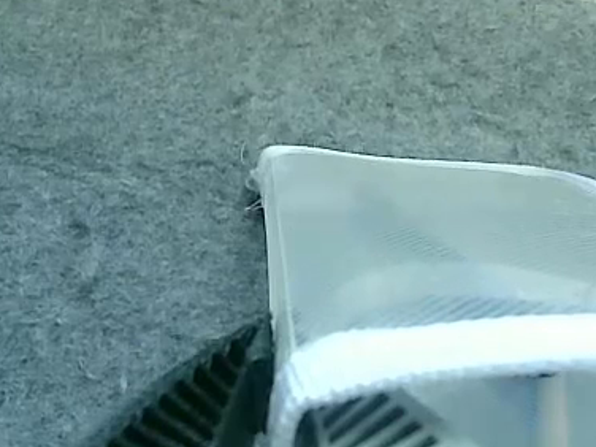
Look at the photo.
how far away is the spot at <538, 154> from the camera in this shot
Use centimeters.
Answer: About 31.0 cm.
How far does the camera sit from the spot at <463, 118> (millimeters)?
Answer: About 314 mm.
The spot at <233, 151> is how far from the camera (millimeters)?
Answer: About 303 mm.
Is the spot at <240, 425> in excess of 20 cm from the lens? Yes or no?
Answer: No.
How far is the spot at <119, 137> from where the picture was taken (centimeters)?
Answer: About 30.3 cm.
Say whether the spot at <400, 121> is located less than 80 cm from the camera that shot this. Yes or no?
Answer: Yes.
